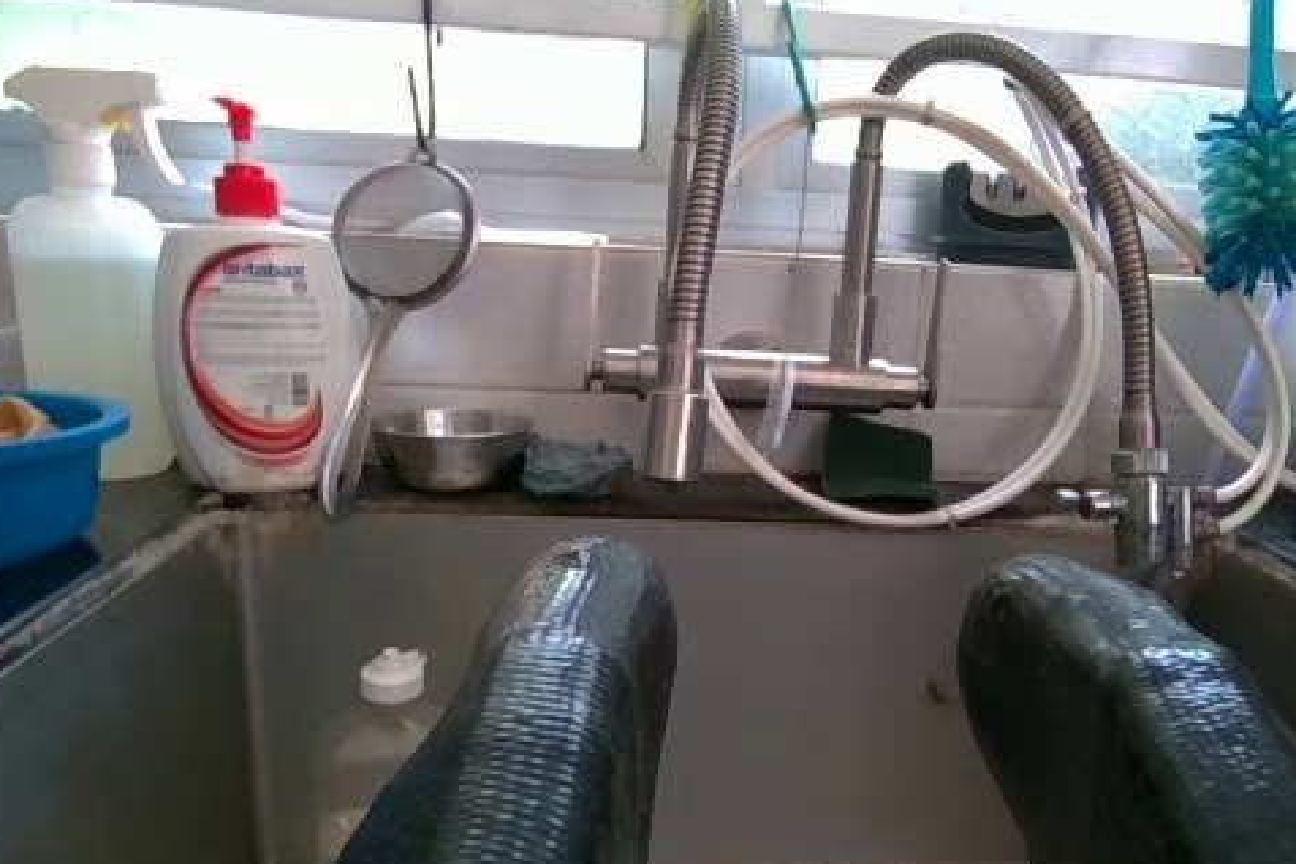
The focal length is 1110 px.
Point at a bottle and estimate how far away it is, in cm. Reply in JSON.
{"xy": [256, 311], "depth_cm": 53.1}
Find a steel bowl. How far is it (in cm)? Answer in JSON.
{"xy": [436, 446], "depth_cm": 55.2}
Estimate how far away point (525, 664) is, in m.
0.074
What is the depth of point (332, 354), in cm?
55.1
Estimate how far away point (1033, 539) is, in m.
0.601
